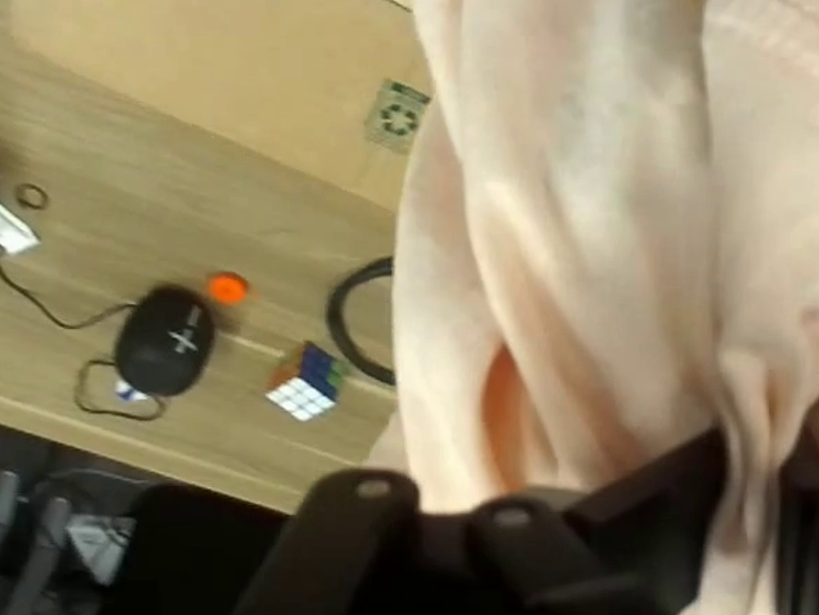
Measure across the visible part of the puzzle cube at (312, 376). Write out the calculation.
Real size ~ 8.3 cm
Endpoints: (288, 413), (327, 354)
Apparent size = sqrt((327 - 288)**2 + (413 - 354)**2) = 71 px
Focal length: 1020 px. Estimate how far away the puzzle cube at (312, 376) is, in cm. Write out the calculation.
Distance = focal length * real size / apparent size = 1020 * 8.3 / 71 = 119.2 cm
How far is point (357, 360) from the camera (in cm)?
121.6
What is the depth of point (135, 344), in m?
1.093
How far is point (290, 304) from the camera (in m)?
1.163
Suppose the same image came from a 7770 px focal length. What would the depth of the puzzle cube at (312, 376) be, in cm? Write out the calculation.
Distance = focal length * real size / apparent size = 7770 * 8.3 / 71 = 908.3 cm
